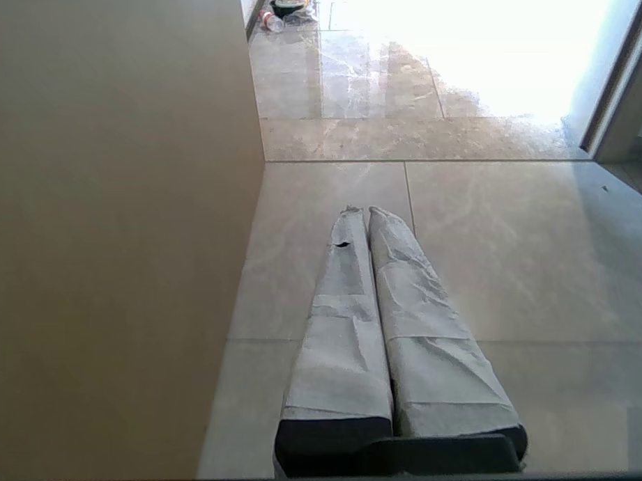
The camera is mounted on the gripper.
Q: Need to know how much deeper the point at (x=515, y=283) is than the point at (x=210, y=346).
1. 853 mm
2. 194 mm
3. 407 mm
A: 2. 194 mm
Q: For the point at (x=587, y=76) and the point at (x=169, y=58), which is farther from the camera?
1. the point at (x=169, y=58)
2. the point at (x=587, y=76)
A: 2. the point at (x=587, y=76)
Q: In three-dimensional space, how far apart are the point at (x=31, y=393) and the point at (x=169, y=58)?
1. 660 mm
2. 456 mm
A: 2. 456 mm
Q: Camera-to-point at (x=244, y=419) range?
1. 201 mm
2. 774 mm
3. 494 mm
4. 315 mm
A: 2. 774 mm
